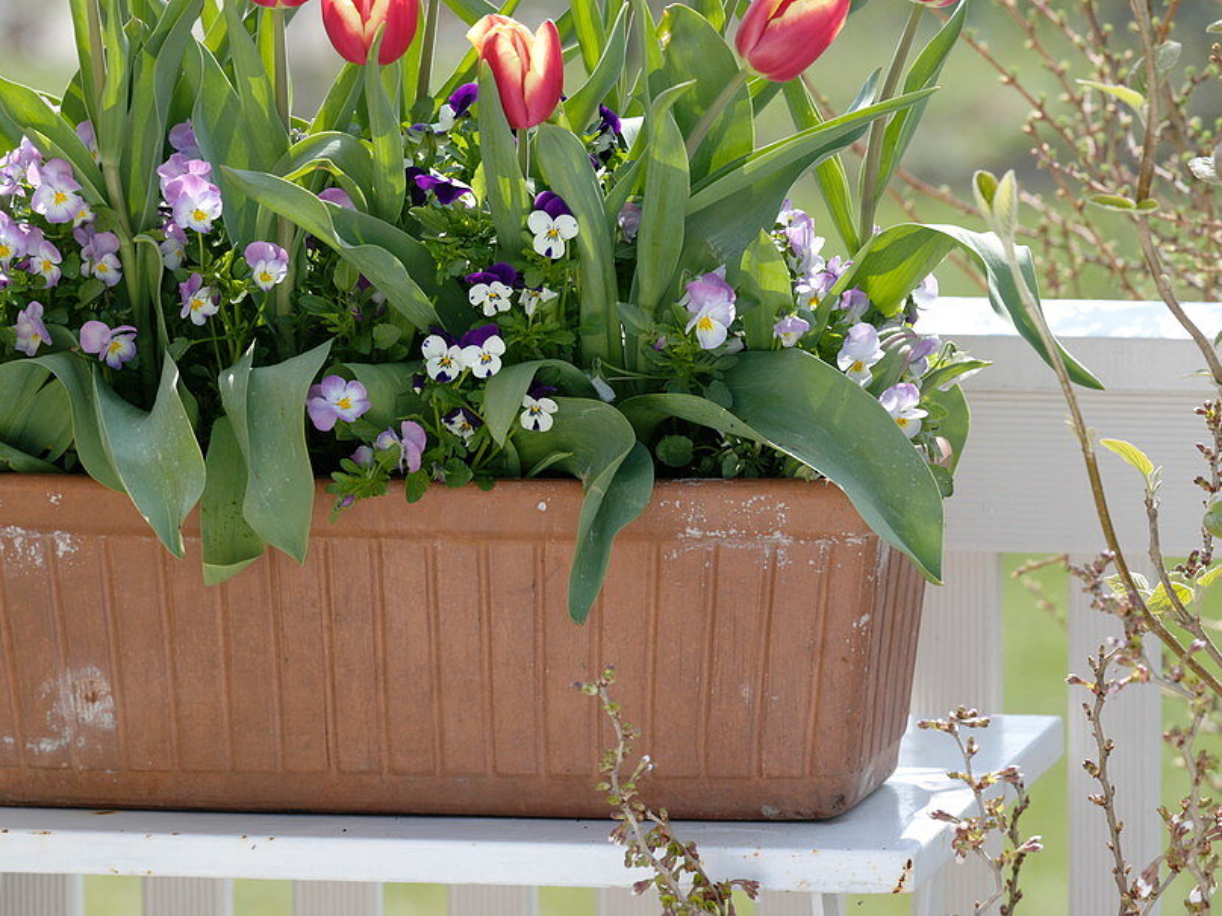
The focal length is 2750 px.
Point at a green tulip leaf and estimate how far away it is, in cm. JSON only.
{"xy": [842, 445], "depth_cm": 120.5}
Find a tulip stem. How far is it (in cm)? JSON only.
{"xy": [882, 127], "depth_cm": 129.5}
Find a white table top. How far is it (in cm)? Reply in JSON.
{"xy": [344, 847], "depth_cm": 124.7}
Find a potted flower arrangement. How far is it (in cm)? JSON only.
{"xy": [394, 365], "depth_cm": 124.7}
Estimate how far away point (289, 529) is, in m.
1.21
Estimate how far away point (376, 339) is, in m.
1.25
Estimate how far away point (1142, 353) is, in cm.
149.1
